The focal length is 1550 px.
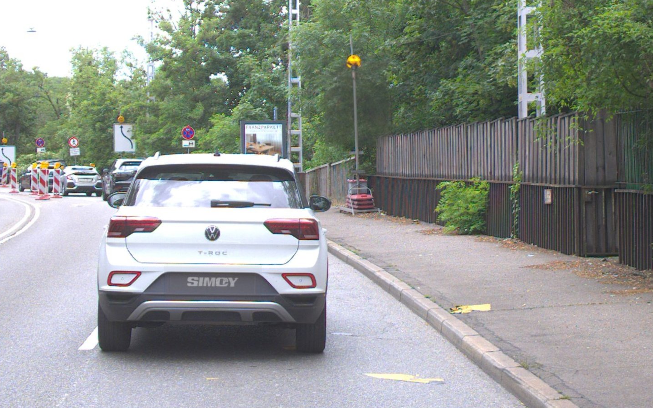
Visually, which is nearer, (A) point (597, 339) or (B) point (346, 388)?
(B) point (346, 388)

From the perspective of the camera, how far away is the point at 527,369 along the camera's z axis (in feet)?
35.0

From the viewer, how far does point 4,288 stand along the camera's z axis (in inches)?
726

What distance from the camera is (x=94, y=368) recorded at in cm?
1130

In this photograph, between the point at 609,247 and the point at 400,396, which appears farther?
the point at 609,247

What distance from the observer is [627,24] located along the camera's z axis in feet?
50.8

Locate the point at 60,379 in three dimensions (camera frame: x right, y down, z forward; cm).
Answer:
(-183, 120, 1073)

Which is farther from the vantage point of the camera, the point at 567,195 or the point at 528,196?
the point at 528,196

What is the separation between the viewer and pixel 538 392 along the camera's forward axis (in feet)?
32.2

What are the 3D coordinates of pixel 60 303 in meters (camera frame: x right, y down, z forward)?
(-2.82, 1.05, 16.55)

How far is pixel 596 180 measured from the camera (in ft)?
67.5

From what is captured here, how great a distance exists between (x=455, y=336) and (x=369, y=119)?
2508 centimetres

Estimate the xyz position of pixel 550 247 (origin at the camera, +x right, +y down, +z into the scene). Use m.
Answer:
(3.29, 0.63, 22.74)

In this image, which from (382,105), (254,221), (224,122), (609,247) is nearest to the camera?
(254,221)

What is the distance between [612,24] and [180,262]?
652 cm

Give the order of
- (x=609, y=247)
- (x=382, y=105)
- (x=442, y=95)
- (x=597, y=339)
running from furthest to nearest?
1. (x=442, y=95)
2. (x=382, y=105)
3. (x=609, y=247)
4. (x=597, y=339)

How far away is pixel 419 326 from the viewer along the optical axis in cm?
1465

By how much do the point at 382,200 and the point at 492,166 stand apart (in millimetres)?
10351

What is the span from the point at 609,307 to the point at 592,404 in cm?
524

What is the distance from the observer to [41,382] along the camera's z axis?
35.1 ft

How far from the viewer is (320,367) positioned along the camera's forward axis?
11.5 meters

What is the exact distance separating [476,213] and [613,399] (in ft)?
57.7

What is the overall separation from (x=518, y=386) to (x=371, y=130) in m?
28.1
